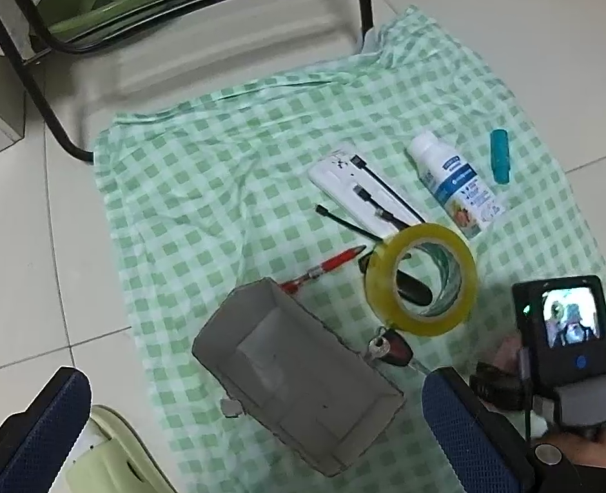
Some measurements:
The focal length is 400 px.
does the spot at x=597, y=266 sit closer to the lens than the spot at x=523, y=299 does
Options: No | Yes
No

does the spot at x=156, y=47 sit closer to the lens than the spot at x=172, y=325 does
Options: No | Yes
No

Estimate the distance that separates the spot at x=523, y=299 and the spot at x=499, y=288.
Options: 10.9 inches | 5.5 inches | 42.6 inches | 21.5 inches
5.5 inches

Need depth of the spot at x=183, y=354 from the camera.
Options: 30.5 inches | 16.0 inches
16.0 inches

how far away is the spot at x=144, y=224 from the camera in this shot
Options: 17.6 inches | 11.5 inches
17.6 inches

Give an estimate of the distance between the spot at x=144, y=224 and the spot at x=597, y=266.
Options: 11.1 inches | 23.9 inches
23.9 inches

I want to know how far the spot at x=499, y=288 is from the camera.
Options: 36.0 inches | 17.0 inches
17.0 inches

